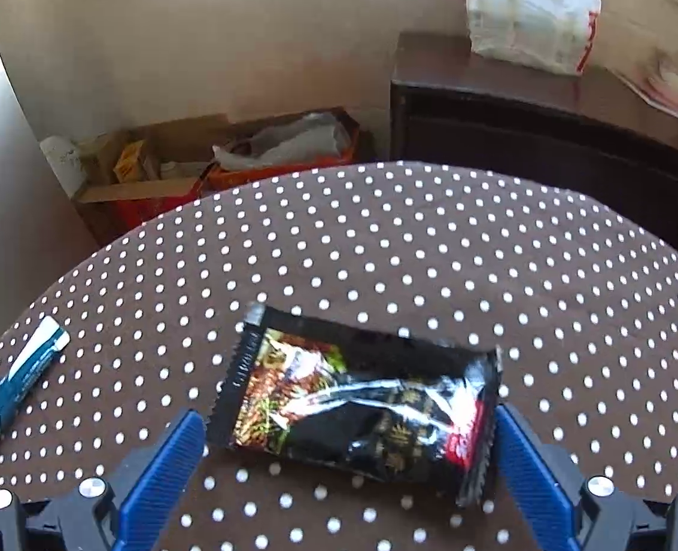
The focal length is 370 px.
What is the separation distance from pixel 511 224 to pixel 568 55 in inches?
24.71

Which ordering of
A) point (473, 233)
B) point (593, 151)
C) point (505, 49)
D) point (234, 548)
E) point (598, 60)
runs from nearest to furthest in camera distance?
point (234, 548)
point (473, 233)
point (593, 151)
point (505, 49)
point (598, 60)

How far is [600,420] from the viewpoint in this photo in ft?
0.342

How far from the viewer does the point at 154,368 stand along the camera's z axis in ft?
0.437

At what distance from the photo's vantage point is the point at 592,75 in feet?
1.875

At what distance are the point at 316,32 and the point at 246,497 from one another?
37.43 inches

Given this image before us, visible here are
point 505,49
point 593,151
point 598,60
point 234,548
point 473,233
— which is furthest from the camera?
point 598,60

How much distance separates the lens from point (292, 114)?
2.604ft

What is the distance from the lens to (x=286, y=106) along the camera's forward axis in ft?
3.104

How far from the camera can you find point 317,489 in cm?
10.1

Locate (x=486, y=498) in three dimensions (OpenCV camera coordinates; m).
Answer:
(0.047, 0.070, 0.094)

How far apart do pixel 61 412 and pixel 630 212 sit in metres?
0.773

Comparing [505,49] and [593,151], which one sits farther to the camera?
[505,49]

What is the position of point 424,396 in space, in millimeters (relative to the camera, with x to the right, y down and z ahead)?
(27, 38, 109)

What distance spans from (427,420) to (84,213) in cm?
118.0

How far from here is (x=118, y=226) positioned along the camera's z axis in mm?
1063

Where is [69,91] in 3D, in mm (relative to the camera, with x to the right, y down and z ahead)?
(-923, -662, 904)

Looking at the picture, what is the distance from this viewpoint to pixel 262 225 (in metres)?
0.181

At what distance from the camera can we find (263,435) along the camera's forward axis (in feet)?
0.350

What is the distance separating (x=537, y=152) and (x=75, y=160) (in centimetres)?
125.7

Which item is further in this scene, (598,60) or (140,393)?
(598,60)

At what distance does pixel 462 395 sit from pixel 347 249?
8.4 cm

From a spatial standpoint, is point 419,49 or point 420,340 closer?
point 420,340
